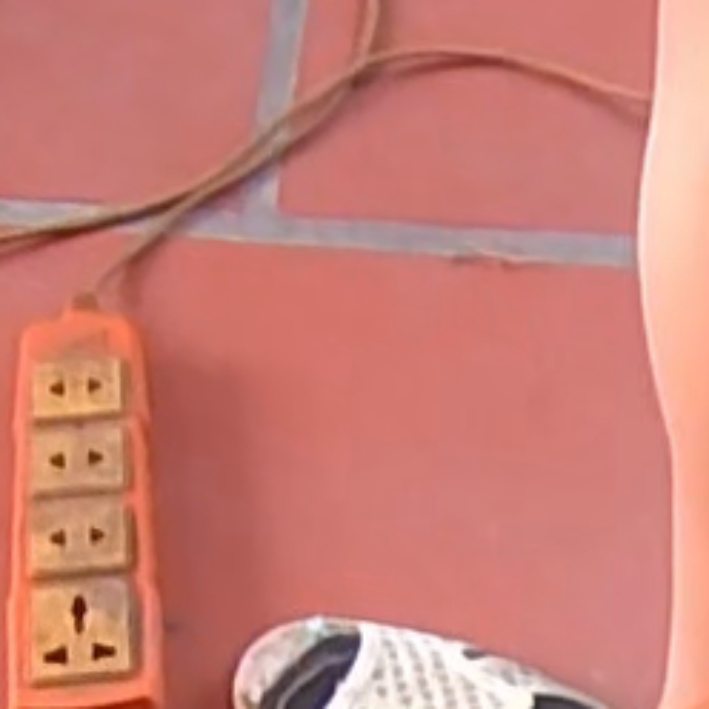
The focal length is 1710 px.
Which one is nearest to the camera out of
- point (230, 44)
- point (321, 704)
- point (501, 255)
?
point (321, 704)

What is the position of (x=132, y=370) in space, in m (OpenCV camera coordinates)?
(-0.100, 0.007, 0.766)

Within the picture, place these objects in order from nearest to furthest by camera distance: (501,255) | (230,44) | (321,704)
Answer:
(321,704), (501,255), (230,44)

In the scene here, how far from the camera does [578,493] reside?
79.2cm

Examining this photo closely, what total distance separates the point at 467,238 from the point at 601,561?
0.185 meters

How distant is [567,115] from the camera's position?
36.03 inches

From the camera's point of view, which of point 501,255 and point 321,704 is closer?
point 321,704

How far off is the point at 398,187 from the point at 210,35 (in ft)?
0.546

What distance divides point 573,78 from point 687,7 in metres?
0.541

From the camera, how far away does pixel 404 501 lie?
0.784 metres

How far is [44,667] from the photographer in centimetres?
67.7

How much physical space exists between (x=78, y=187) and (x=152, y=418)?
0.190m

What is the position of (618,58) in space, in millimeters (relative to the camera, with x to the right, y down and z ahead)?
(141, -158, 927)

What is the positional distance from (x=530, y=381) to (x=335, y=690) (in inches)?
8.35

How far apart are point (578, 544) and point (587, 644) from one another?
0.050 m

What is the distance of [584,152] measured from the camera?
0.901 metres

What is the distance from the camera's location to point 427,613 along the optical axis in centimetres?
75.1

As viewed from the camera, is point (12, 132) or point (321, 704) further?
point (12, 132)

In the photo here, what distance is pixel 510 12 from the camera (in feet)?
3.131

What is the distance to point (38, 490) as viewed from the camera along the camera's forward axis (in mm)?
726

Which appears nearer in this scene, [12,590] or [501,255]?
[12,590]

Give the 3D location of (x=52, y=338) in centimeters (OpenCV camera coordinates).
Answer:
(-13.9, -0.7, 78.0)

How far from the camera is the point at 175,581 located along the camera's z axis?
740 mm
